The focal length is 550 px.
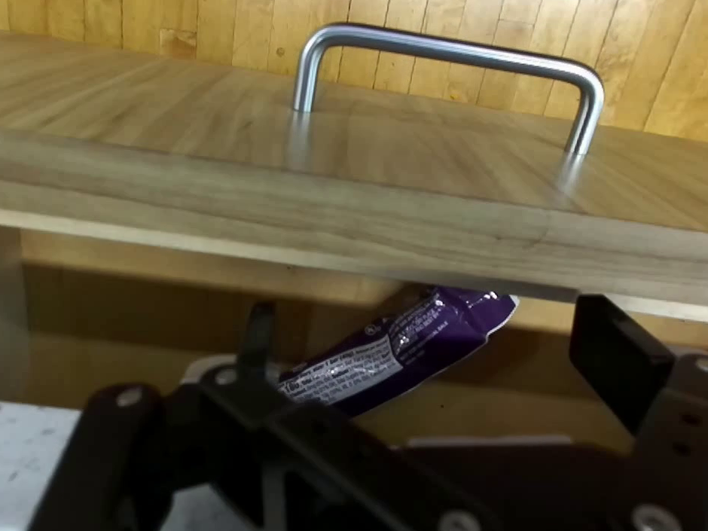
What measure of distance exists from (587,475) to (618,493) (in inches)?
0.59

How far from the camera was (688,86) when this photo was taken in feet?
2.48

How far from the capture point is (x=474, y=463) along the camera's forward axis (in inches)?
3.72

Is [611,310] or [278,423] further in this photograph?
[611,310]

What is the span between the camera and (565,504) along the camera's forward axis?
0.09 m

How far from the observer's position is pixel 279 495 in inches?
3.88

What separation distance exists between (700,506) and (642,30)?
78.2cm

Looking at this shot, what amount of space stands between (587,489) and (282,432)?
0.05 metres

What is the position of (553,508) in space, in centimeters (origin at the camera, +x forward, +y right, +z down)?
(8.5, 3.0, 3.7)

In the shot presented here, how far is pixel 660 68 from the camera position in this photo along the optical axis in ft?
2.43

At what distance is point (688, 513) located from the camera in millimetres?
74

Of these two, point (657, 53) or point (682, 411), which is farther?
point (657, 53)

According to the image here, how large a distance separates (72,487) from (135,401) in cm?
2.2

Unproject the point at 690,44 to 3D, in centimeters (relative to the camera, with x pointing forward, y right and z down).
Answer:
(72.7, 42.4, -28.1)

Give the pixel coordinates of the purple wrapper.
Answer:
(404, 355)

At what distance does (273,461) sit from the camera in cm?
9.4

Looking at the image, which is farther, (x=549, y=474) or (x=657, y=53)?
(x=657, y=53)

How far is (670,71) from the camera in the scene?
0.75 m
